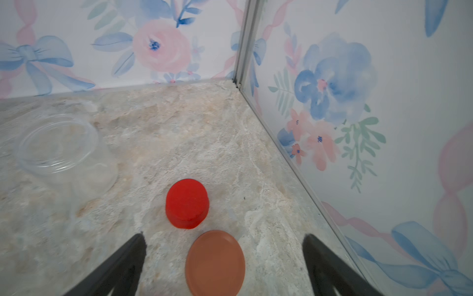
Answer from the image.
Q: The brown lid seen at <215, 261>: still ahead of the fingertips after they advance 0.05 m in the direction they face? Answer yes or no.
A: yes
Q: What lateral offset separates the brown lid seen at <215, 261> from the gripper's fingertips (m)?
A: 0.016 m left or so.
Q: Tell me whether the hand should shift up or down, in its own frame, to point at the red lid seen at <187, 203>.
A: To aim directly at the red lid seen at <187, 203>, the end effector must shift, in its own frame, down.
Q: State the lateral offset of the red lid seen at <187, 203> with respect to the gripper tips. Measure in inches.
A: Roughly 2.4 in left for the red lid seen at <187, 203>.
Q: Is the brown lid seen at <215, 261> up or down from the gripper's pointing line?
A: In gripper coordinates, the vertical direction toward the brown lid seen at <215, 261> is down.
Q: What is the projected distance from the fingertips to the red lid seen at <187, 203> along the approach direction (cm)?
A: 13.1 cm from the fingertips.
